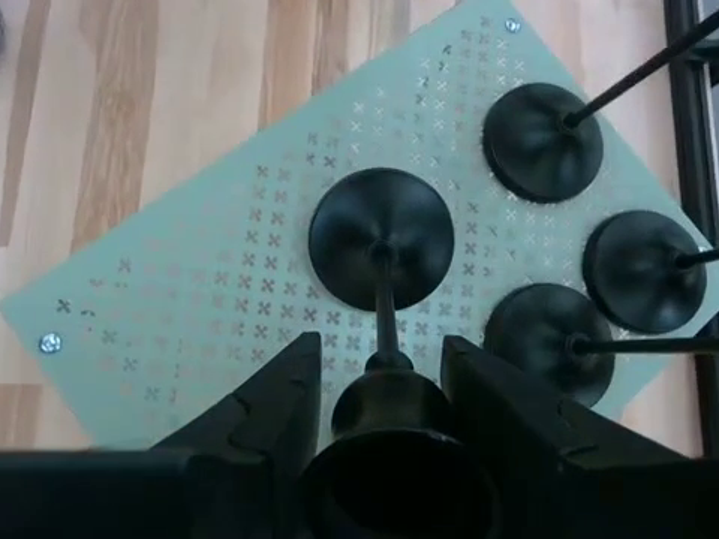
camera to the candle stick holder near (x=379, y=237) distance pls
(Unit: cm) Approximately 21.5 cm.
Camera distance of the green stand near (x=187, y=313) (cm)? I'd estimate 22.5 cm.
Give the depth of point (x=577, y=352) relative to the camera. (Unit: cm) I'd estimate 23.5 cm.
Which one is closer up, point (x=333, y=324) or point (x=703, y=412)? It looks like point (x=333, y=324) is nearer.
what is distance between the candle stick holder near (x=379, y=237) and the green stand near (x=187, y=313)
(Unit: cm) approx 9.7 cm
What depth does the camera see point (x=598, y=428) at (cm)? The camera is 6.6 cm from point (x=598, y=428).
